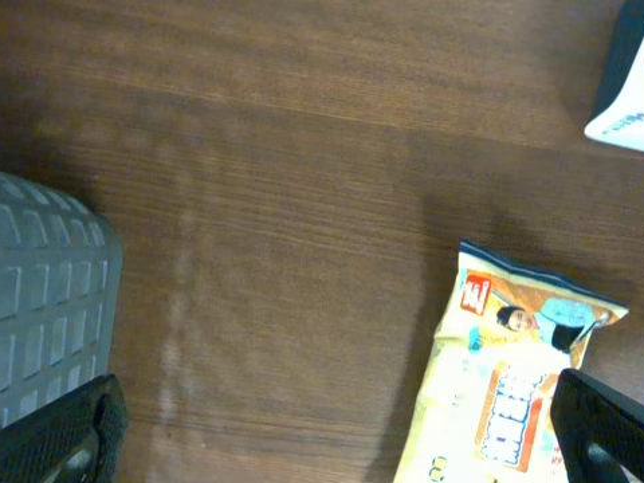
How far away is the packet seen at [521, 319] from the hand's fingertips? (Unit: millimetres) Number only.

250

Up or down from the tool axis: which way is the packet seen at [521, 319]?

down

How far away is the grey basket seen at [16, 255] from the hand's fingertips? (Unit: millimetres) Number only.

194

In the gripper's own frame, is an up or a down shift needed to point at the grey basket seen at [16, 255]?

down

